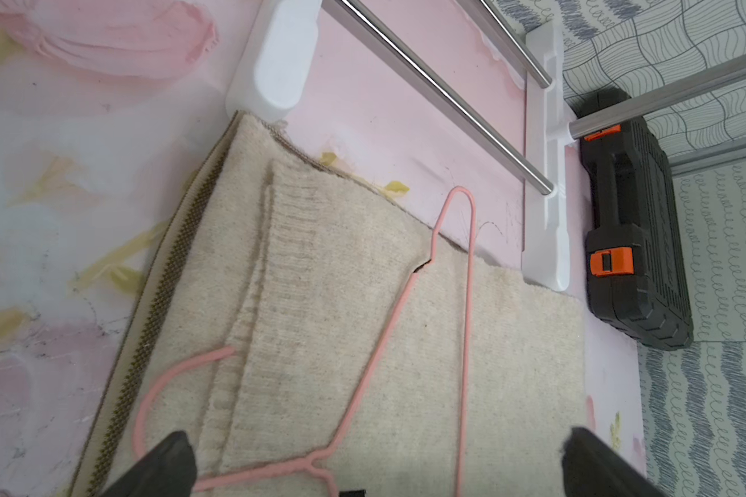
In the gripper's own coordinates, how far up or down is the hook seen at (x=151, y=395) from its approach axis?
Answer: The gripper should go 0.055 m down.
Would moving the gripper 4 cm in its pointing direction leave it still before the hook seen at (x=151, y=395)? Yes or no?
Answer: Yes
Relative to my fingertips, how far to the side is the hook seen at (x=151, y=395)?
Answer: Maybe 0.106 m to the left.
